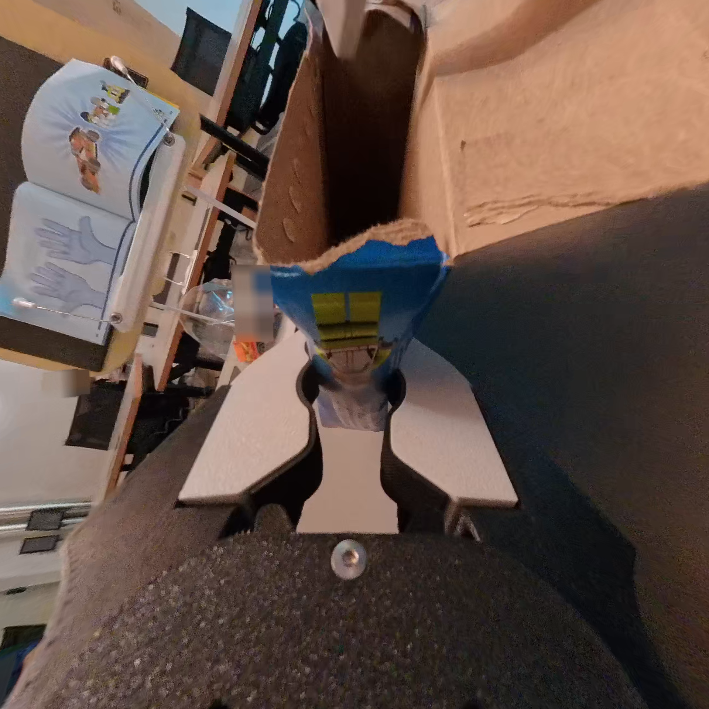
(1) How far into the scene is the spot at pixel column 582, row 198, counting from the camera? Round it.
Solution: I'd estimate 2 in.
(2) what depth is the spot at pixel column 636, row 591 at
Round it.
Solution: 4 in.
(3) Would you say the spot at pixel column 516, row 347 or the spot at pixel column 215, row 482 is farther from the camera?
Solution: The spot at pixel column 516, row 347 is further.
